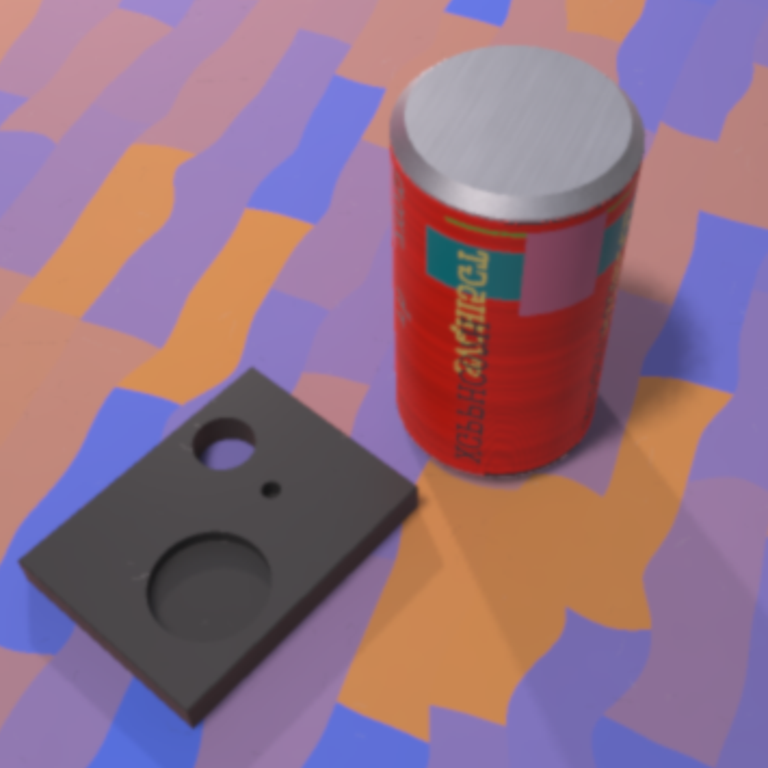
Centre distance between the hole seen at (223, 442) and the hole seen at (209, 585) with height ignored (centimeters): 5
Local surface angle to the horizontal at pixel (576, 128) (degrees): 0
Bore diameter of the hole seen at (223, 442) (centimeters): 2
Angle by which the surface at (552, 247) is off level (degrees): 90
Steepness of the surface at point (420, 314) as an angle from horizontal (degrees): 90
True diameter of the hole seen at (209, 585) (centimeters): 4
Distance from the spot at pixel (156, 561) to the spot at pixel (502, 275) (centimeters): 13
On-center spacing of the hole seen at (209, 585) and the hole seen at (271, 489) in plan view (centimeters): 4
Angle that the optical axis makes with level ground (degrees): 52
